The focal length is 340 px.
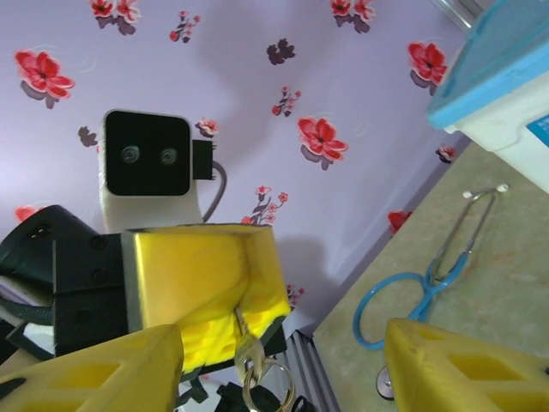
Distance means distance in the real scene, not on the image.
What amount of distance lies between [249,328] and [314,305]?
64.3cm

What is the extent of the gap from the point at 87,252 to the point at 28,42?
695 millimetres

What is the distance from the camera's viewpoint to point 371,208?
2.350 ft

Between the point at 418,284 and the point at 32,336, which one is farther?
the point at 418,284

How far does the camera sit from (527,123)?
31.1 cm

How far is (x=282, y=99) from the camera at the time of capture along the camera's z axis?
2.223 ft

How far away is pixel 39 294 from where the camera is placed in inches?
7.88

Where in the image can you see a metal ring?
(262, 379)

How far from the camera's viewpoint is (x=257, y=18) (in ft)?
2.149

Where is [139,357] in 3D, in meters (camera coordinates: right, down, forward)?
(-0.030, 0.032, 0.071)

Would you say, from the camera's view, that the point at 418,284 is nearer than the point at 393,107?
Yes

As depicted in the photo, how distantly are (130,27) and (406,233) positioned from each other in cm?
65.2

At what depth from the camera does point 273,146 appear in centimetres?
68.7

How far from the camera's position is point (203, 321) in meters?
0.097

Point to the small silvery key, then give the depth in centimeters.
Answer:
(246, 345), 10.0 centimeters

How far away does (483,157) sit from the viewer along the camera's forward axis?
1.846ft

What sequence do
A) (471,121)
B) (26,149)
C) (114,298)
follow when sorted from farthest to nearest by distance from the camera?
(26,149)
(471,121)
(114,298)

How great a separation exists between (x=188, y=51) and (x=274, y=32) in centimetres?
17.6

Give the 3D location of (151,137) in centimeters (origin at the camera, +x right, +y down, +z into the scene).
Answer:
(-6.3, -3.4, 16.6)
